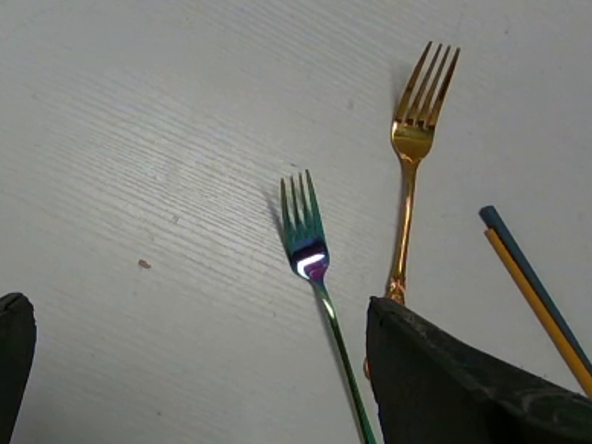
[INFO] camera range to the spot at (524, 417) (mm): 78
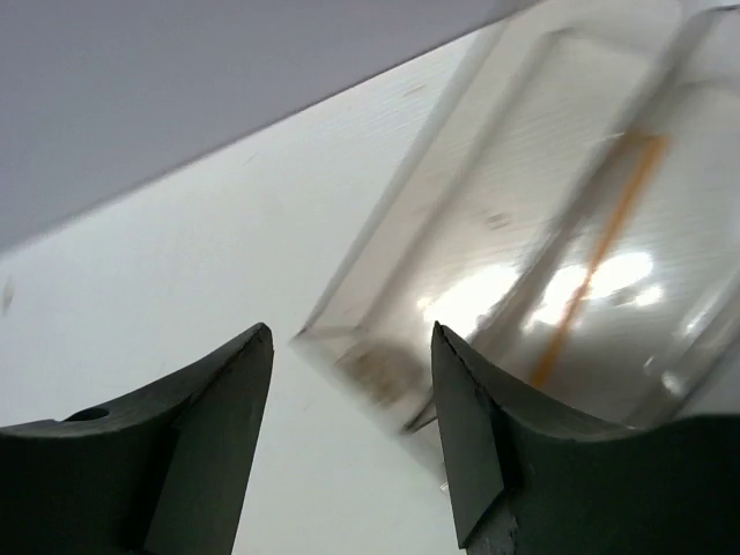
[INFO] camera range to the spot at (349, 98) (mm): 315
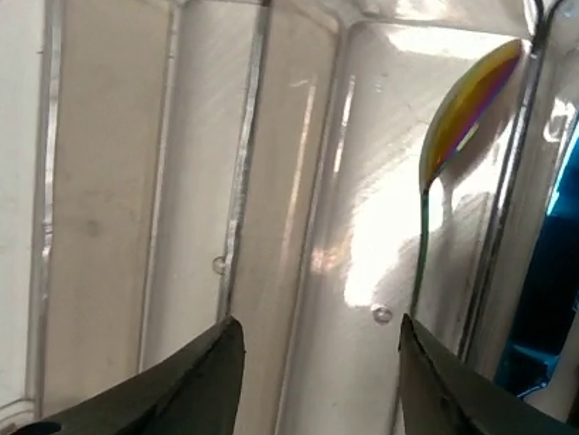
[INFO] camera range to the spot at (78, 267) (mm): 287
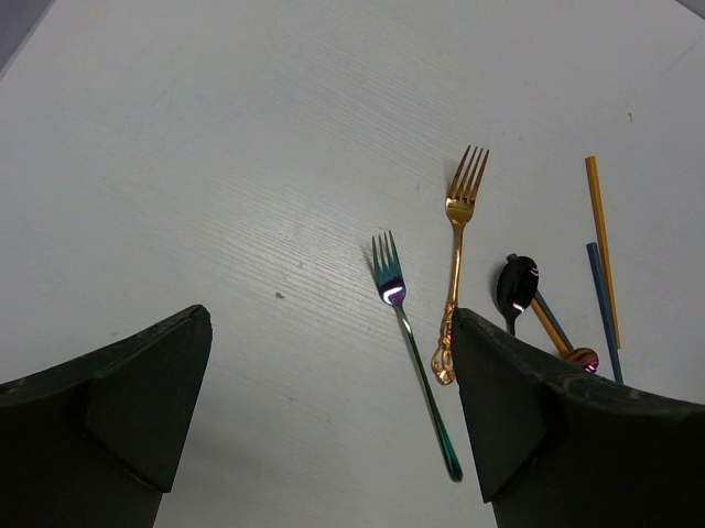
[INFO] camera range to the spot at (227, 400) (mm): 318
